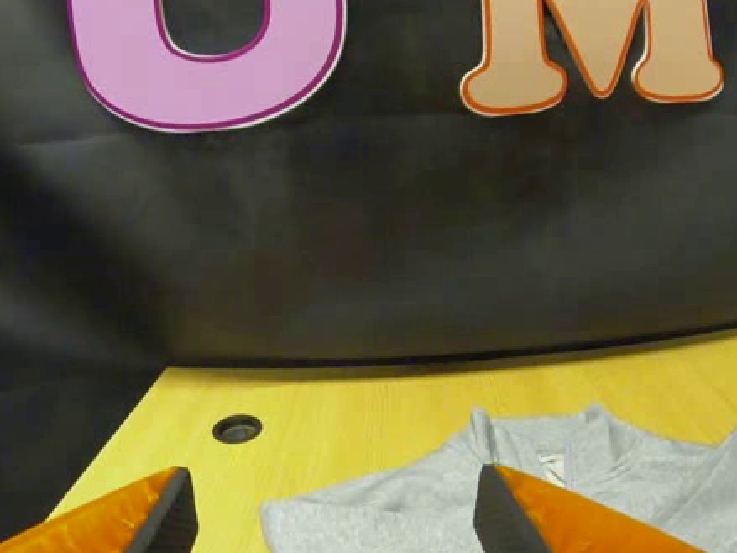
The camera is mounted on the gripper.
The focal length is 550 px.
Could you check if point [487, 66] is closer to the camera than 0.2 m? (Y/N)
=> N.
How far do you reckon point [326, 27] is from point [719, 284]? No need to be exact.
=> 0.55 m.
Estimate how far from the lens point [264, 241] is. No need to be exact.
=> 0.51 m.
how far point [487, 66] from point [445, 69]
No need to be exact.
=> 0.04 m.
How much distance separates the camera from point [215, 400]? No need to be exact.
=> 0.57 m.
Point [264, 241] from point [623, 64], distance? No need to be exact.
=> 0.40 m.
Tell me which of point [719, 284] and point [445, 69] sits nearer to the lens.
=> Point [445, 69].
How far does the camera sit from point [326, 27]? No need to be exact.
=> 0.42 m.
